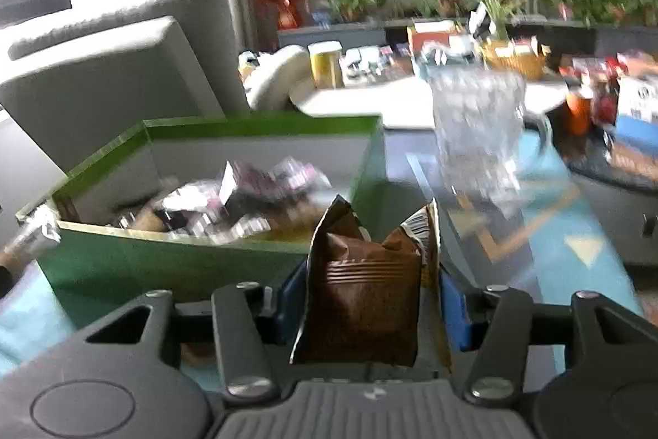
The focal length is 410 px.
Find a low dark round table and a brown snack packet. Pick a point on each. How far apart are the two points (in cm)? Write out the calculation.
Low dark round table: at (657, 188), depth ≈ 68.3 cm
Brown snack packet: at (368, 294), depth ≈ 12.1 cm
Difference in the image plane ≈ 57.0 cm
Depth difference = 68.3 - 12.1 = 56.2 cm
Total distance = √(difference in the image plane² + depth difference²) = √(57.0² + 56.2²) = 80.0 cm
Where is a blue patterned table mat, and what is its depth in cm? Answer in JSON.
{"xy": [579, 222], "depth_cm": 31.1}
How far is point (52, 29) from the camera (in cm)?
64.9
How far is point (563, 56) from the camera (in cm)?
239.1
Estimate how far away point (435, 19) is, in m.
2.42
